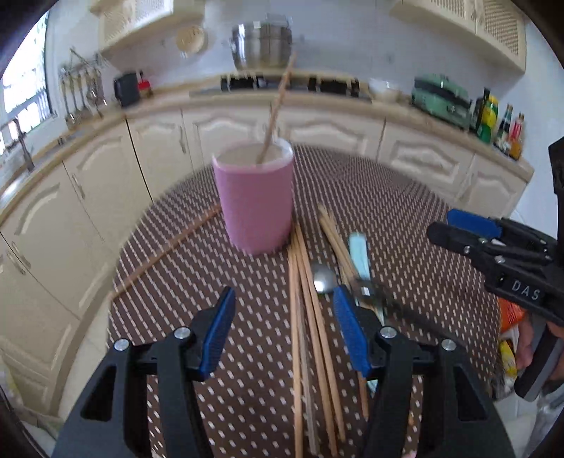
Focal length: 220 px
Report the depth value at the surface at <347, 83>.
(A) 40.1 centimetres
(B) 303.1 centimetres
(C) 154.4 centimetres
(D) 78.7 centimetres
(D) 78.7 centimetres
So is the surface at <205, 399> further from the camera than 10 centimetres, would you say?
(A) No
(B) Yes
(B) Yes
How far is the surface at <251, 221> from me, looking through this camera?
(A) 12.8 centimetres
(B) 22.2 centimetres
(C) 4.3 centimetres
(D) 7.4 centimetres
(B) 22.2 centimetres
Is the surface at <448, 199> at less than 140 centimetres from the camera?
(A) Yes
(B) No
(A) Yes
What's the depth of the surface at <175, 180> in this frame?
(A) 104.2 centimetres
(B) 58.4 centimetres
(A) 104.2 centimetres
